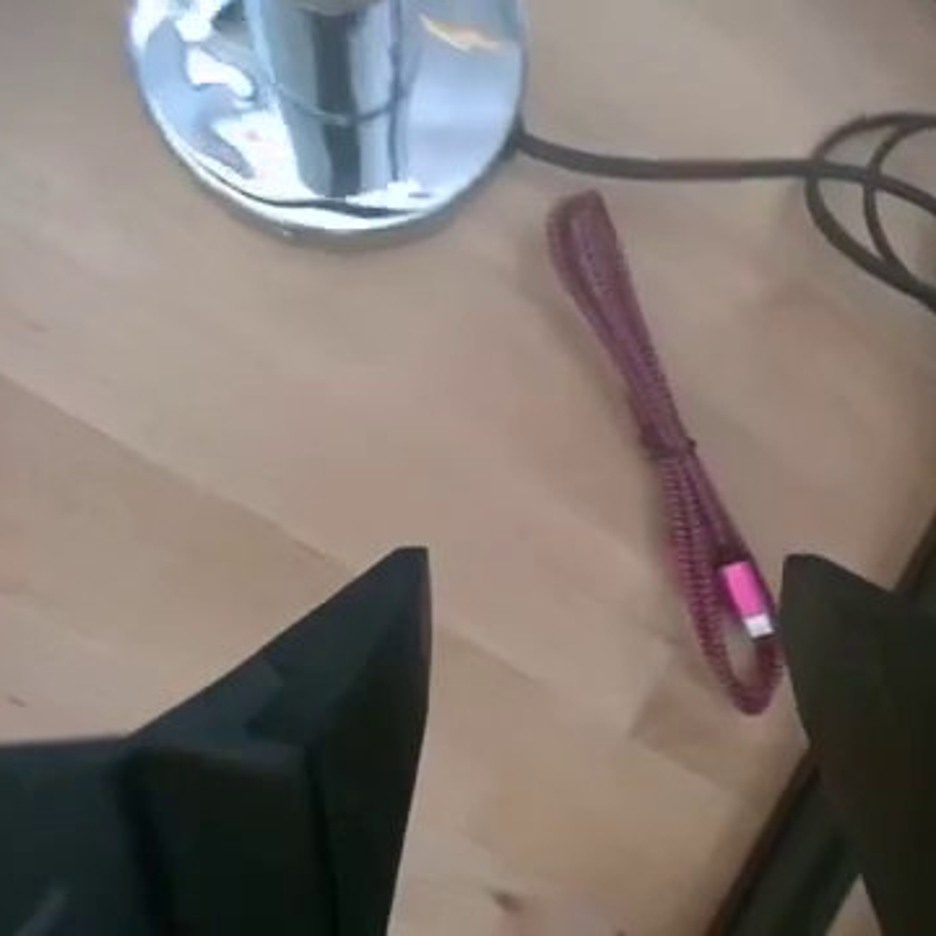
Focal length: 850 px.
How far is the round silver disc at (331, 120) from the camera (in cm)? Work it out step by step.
Actual size ≈ 8.9 cm
Opposite edges: (154, 120), (516, 120)
Apparent size = 516 - 154 = 362 px
Distance = focal length × actual size / apparent size = 850 × 8.9 / 362 = 20.9 cm
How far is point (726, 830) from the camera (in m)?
0.243
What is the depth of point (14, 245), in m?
0.208
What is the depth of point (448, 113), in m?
0.216
